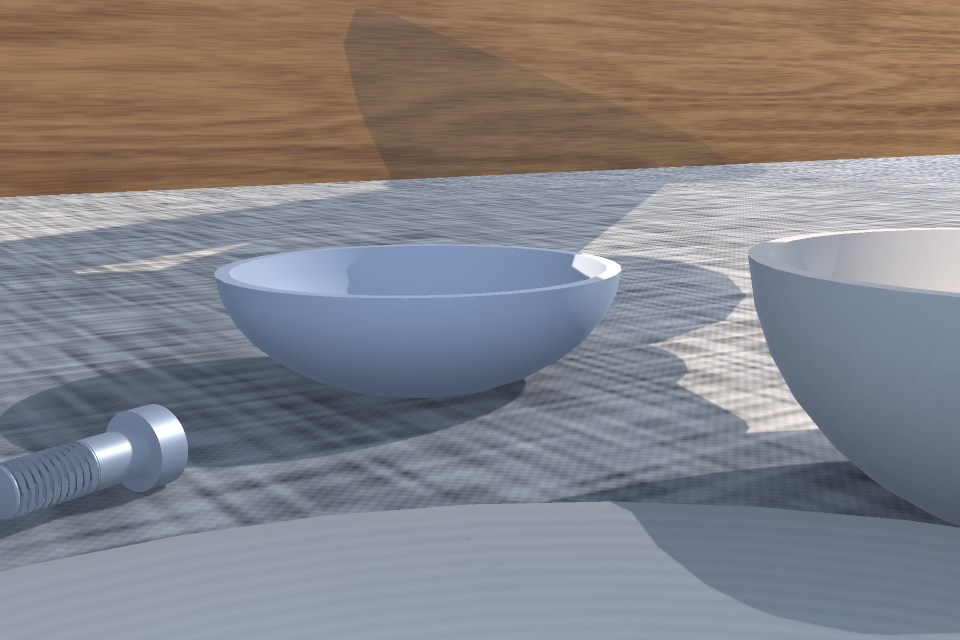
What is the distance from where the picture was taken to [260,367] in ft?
0.896

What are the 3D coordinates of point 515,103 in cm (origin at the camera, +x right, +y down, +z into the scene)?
(2.8, -17.4, 99.2)

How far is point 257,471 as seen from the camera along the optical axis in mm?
196

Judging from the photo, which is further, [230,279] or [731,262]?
[731,262]

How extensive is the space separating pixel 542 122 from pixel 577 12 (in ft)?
0.313

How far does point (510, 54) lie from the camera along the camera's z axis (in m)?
0.982

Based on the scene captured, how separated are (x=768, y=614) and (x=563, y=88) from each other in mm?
930

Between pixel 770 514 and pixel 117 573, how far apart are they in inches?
2.58

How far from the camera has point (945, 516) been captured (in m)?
0.165

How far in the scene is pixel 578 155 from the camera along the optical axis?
1.034 metres

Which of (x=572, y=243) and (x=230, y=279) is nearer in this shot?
(x=230, y=279)

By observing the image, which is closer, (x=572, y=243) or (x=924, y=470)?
(x=924, y=470)

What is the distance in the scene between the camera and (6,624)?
0.348 ft

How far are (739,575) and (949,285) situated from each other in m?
0.112

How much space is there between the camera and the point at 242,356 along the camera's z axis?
0.285 m

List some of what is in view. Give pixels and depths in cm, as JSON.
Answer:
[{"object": "bowl", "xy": [418, 326], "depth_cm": 21.8}]

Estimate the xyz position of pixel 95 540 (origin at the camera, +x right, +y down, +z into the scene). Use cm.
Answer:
(-5.1, 3.0, 16.5)

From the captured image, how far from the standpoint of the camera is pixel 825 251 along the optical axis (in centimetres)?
20.3
